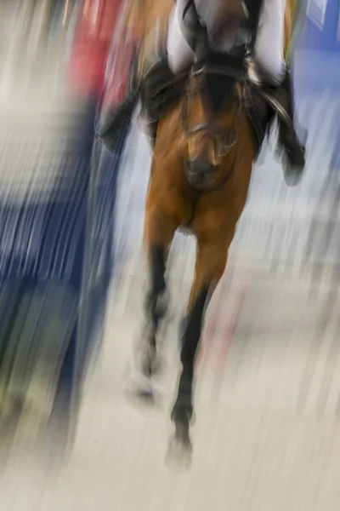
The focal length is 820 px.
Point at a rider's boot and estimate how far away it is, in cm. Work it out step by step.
Pixel: (290, 136)
Edges: (286, 71), (294, 185)
Size in pixels = sqrt((294 - 286)**2 + (185 - 71)**2) = 114 px
Actual size ~ 42.0 cm
Depth = focal length * actual size / size in pixels = 820 * 42.0 / 114 = 302.1 cm
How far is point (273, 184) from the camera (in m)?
3.052
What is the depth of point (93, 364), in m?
3.199
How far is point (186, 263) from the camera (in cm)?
298.7
